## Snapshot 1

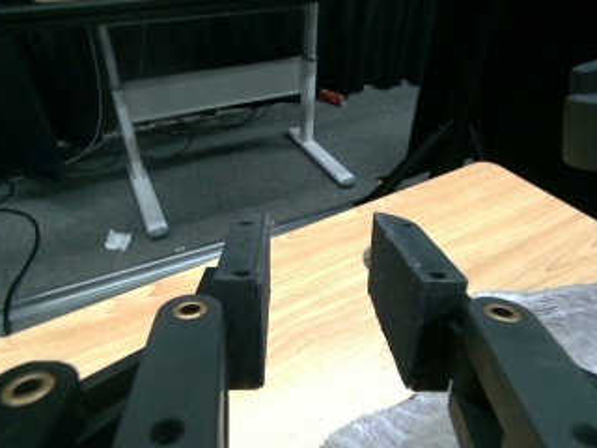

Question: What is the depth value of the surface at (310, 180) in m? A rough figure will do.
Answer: 1.6 meters.

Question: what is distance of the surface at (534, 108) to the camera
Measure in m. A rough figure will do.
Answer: 1.2 meters.

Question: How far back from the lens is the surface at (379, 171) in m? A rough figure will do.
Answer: 1.7 meters.

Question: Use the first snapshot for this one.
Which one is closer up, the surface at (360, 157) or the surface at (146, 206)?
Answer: The surface at (146, 206).

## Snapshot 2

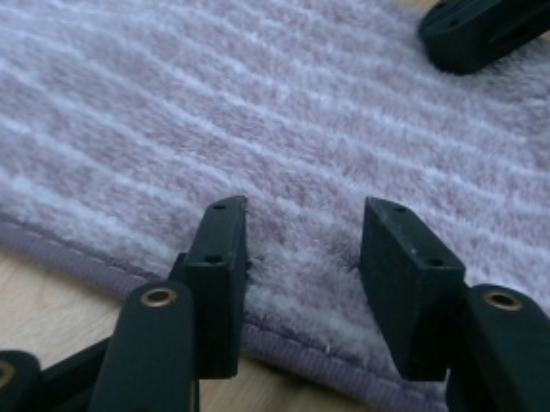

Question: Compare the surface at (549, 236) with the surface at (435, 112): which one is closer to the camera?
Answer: The surface at (549, 236).

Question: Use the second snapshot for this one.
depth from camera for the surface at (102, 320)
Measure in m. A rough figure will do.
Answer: 0.1 meters.

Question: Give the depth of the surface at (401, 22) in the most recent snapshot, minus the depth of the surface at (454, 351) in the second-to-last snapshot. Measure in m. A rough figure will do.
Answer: 0.1 meters.

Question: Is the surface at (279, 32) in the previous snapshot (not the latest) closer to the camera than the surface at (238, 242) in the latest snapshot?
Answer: No.

